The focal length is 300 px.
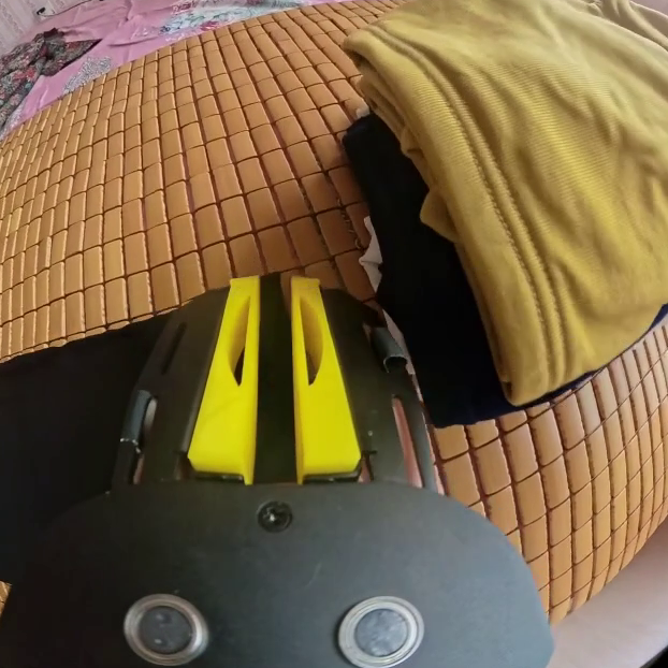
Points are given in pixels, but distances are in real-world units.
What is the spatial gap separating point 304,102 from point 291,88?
30 millimetres

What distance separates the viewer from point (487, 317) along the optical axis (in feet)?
0.389

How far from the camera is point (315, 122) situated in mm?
234

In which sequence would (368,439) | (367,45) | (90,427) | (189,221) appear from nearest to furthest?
(368,439)
(367,45)
(90,427)
(189,221)

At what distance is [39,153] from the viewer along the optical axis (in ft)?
0.758

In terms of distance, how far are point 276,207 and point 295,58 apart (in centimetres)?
22.1

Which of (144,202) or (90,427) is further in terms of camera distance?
(144,202)

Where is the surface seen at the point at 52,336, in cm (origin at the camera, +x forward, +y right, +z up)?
(19.4, -24.8, -1.5)

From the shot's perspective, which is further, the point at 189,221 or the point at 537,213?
the point at 189,221

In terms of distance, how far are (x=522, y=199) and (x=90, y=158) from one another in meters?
0.401

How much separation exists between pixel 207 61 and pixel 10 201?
337 mm

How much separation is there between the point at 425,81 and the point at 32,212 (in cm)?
41.3

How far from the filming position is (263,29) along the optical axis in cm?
27.2

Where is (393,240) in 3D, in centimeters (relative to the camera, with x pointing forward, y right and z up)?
(16.2, 3.4, 5.1)

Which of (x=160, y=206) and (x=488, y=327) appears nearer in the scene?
(x=488, y=327)

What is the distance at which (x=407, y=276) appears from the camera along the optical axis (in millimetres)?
153

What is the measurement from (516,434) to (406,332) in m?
0.122

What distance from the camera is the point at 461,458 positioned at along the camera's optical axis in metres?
0.189

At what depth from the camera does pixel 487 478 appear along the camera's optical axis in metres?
0.186

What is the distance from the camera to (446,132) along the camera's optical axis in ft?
0.282

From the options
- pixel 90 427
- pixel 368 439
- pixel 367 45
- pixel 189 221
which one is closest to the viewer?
pixel 368 439

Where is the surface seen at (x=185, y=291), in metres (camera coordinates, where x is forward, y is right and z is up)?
(0.204, -0.110, 0.029)

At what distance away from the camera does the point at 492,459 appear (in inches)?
7.43
